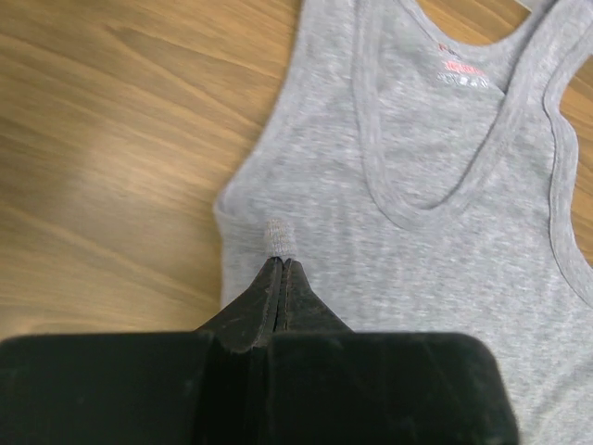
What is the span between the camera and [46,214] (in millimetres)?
191

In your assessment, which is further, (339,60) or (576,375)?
(576,375)

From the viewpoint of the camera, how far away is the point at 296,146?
0.705 feet

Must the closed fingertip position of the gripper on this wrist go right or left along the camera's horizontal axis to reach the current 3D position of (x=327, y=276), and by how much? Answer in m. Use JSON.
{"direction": "right", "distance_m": 0.023}

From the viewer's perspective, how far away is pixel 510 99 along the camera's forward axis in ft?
0.782

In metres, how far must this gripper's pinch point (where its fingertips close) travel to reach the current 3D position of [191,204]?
0.085

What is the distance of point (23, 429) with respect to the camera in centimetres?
2.9

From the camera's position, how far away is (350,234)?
0.741ft

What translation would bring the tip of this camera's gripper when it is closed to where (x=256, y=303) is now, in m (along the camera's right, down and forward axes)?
(-0.005, 0.004, -0.054)

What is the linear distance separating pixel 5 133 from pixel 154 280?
107 mm

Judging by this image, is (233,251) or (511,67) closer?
(233,251)

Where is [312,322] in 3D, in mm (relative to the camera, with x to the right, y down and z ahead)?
(3, 21, 82)

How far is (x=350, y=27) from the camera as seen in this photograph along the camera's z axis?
0.715ft

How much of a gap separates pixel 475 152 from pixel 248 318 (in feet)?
0.694

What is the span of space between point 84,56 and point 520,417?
366mm

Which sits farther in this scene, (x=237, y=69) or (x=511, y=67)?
(x=511, y=67)

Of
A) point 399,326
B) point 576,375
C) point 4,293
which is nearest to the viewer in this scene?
point 4,293

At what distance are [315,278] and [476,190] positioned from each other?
12.4 centimetres

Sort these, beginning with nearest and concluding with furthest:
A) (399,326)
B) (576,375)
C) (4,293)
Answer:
(4,293) → (399,326) → (576,375)

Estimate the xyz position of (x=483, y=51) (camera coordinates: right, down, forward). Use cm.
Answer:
(12.0, -11.5, 23.4)

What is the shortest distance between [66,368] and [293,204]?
0.187 metres

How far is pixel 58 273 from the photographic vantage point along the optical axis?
19.4cm

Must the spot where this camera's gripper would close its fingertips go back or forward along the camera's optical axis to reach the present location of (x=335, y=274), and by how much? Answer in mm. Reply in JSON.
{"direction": "forward", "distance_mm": 76}

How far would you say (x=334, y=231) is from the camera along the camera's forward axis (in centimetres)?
22.4

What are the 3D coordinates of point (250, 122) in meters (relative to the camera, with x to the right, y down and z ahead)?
(-0.028, -0.061, 0.212)

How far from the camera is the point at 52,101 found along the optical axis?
18.9 centimetres

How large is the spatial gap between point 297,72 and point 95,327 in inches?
7.29
